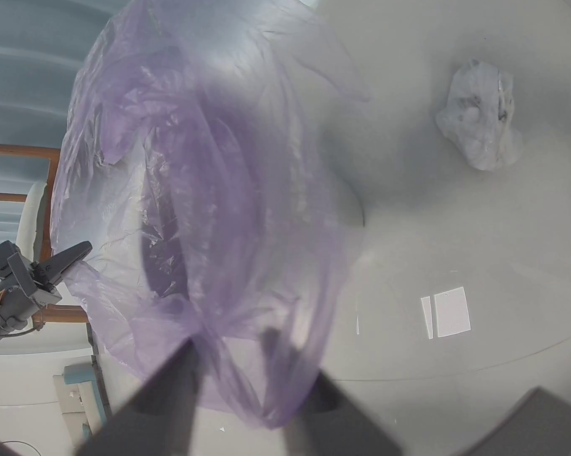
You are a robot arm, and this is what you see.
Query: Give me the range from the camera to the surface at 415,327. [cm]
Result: 25.4 centimeters, roughly.
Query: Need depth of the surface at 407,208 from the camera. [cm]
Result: Looks like 28.1 centimeters.
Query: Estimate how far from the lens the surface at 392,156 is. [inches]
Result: 11.6 inches from the camera.
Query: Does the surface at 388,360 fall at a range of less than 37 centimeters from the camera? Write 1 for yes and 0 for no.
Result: 1
